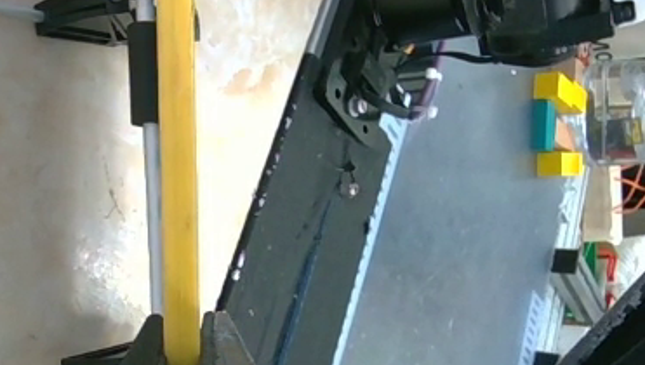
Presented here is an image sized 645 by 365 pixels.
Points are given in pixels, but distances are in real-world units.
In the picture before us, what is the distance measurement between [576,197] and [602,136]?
0.282 ft

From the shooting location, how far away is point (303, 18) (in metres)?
0.471

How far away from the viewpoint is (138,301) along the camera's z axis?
347 millimetres

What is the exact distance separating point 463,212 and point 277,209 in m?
0.275

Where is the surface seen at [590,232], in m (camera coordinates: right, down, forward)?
(0.572, 0.112, 1.760)

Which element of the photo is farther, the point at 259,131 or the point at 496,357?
the point at 496,357

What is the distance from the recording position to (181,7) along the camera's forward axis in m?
0.109

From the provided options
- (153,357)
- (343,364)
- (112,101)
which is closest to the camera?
(153,357)

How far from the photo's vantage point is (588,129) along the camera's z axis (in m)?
0.927

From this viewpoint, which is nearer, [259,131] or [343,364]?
[259,131]

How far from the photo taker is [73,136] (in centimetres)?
31.4

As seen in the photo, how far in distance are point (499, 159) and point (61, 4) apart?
529 millimetres

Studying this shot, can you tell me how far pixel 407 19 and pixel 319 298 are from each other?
18.7cm

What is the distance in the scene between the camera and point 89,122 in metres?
0.322

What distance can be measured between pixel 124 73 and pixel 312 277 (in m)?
0.188

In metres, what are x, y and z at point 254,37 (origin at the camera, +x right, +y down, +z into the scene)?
(-0.040, -0.081, 0.429)

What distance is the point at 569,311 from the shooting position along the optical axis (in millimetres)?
947

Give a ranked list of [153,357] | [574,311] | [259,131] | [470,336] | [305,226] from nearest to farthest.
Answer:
[153,357]
[259,131]
[305,226]
[470,336]
[574,311]

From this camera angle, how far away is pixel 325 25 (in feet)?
1.618

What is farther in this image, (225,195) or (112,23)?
(225,195)

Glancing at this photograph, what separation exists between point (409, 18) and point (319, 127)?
9.3 cm

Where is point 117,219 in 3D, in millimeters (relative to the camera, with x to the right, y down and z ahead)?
(-94, 17, 336)

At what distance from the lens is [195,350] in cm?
11.1
